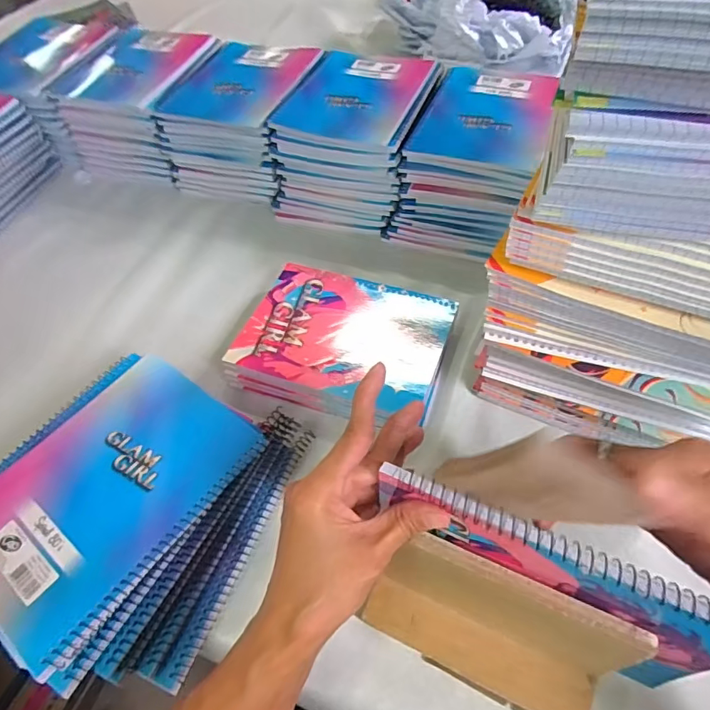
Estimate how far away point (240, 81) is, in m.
0.646
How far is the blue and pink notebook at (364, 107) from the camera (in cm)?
60.1
